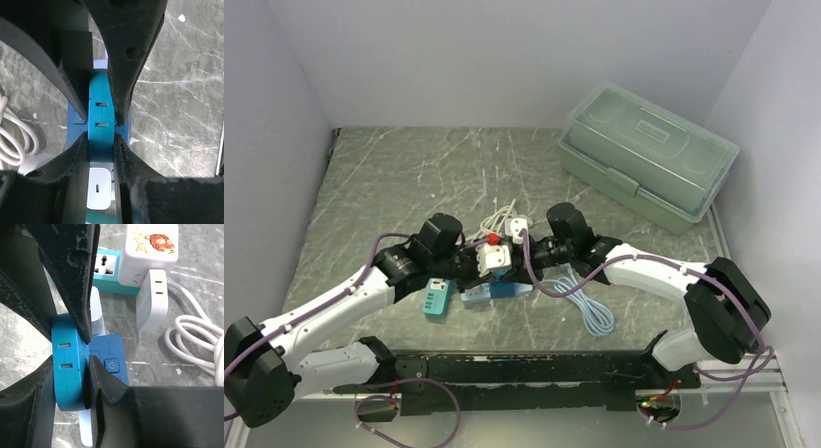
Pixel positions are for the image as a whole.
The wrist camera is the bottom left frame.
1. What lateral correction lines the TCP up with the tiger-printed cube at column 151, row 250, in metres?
0.078 to the right
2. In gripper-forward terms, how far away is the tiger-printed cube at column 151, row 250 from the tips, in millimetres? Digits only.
122
